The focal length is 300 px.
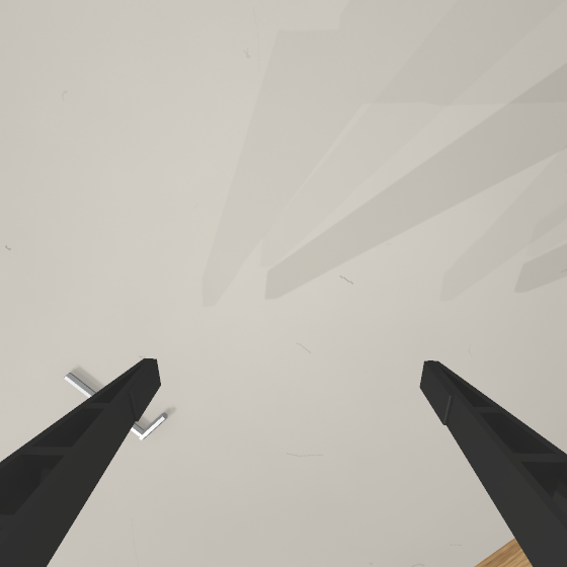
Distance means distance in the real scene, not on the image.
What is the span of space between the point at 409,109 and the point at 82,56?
11.0cm

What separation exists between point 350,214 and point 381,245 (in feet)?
0.056

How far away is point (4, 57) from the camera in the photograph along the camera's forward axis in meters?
0.097

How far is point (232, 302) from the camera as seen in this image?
0.389 feet

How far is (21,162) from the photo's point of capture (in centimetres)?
10.5

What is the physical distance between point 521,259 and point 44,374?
0.658ft

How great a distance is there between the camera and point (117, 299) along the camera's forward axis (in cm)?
11.8

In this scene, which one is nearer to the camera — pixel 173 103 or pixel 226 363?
pixel 173 103

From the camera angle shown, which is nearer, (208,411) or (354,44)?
(354,44)

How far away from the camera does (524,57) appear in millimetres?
98

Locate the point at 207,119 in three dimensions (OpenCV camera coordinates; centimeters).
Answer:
(-2.6, -5.6, 10.2)

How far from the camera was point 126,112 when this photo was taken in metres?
0.101

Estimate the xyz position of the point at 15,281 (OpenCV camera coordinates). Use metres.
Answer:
(-0.105, -0.001, 0.116)

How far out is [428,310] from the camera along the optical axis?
120mm

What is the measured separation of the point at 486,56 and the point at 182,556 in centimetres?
25.3

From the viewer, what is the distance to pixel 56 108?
10.1 cm
